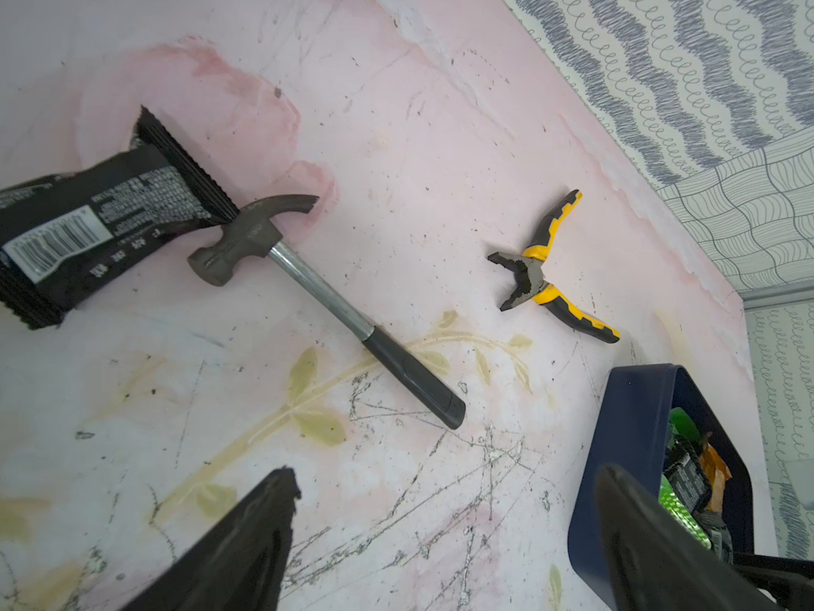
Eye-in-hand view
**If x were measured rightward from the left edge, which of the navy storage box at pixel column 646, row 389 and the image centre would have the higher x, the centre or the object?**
The object

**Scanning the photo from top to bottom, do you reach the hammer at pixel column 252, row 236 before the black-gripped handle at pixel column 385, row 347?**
Yes

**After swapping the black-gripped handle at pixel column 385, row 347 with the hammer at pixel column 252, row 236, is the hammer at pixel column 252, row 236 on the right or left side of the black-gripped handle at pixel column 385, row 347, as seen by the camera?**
Right

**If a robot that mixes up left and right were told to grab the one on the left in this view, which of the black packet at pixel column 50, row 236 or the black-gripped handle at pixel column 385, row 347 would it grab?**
The black-gripped handle

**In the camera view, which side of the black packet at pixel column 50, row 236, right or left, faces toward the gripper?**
Right

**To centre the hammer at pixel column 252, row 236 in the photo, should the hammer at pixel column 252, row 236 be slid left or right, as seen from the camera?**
Right

